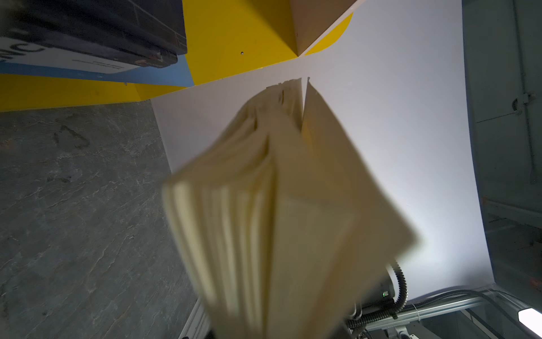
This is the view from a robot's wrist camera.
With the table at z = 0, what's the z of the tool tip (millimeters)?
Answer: 281 mm
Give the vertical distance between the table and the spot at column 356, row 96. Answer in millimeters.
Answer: 574 mm
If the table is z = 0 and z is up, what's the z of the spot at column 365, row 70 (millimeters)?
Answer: 612 mm
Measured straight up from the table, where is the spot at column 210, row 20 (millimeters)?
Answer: 221 mm
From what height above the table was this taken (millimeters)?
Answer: 296 mm
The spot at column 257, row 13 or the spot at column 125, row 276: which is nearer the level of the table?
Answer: The spot at column 125, row 276
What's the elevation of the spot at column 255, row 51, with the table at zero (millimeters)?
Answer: 299 mm
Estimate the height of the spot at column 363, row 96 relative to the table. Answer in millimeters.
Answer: 594 mm
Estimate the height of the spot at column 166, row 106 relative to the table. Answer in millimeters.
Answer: 28 mm
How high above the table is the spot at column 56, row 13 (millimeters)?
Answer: 227 mm
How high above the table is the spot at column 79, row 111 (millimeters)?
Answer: 0 mm
